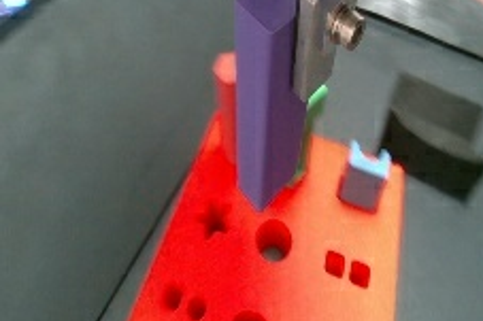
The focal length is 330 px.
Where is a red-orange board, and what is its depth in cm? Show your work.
Pixel: (330, 300)
Edges: (161, 246), (395, 291)
Size in pixels = √((395 - 161)² + (291 - 246)²) = 238 px
Real size ≈ 23.1 cm
Distance = focal length × real size / size in pixels = 330 × 23.1 / 238 = 32.0 cm
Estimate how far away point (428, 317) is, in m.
0.352
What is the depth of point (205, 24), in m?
0.471
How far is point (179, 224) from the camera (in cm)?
34.7
